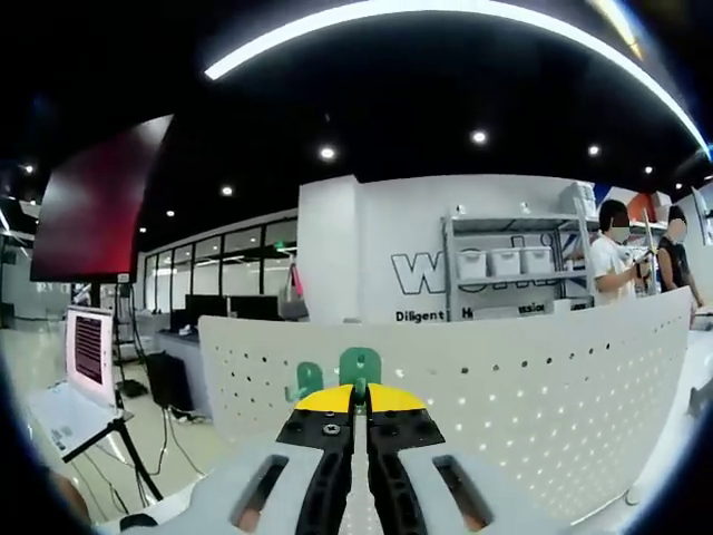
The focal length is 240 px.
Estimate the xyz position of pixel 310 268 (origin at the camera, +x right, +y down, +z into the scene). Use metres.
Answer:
(-0.560, -0.087, 2.603)

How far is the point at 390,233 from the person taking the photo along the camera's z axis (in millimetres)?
2663

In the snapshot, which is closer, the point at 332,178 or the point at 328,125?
the point at 328,125

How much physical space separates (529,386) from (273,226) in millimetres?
3959

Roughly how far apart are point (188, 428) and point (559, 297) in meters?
4.015

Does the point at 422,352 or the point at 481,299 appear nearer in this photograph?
the point at 422,352

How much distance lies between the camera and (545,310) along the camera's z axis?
1986 mm

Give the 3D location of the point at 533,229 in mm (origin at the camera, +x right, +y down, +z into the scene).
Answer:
(1915, -520, 2065)

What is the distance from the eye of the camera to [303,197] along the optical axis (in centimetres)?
274.9

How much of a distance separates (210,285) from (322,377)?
15.540 feet

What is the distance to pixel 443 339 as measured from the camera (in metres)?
0.165

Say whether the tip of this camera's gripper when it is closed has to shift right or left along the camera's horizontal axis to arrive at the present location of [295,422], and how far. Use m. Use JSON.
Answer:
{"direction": "left", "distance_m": 0.033}

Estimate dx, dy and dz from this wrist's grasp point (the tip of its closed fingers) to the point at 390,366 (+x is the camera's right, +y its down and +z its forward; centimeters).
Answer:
(1.2, 1.5, 4.6)

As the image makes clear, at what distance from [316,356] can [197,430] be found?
2.141 metres

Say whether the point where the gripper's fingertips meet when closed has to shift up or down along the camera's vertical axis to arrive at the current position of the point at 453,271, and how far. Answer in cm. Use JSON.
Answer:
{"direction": "up", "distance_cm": 9.3}

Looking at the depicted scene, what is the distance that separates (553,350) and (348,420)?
0.568 feet

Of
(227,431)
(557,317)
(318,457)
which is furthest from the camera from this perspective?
(227,431)

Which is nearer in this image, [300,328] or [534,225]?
[300,328]

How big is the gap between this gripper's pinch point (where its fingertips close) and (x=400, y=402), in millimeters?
37

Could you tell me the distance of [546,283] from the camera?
6.844 feet

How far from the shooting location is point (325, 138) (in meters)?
2.440

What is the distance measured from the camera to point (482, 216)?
1.852 metres

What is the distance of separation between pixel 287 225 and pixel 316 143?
148.9 cm

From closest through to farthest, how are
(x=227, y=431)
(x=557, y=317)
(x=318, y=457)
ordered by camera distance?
(x=318, y=457) → (x=557, y=317) → (x=227, y=431)

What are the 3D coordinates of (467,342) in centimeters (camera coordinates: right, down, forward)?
(8.0, 5.0, 15.9)

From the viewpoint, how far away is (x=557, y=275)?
5.332ft

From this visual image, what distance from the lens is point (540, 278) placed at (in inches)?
64.33
